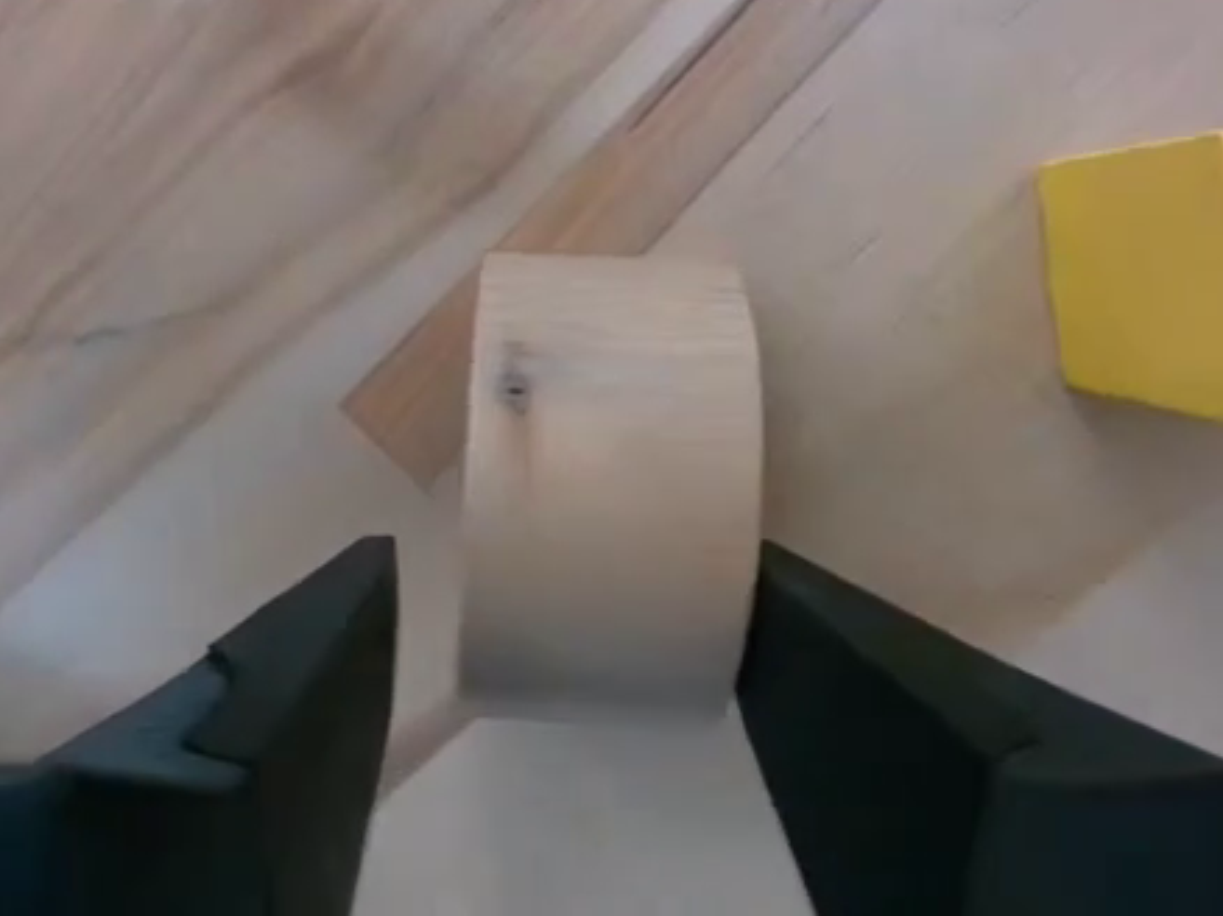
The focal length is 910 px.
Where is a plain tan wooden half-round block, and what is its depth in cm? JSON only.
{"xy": [607, 484], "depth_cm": 8.9}
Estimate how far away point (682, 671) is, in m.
0.093
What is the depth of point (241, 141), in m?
0.112
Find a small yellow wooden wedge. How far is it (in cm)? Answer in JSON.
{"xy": [1204, 277], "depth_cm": 8.5}
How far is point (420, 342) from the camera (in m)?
0.116
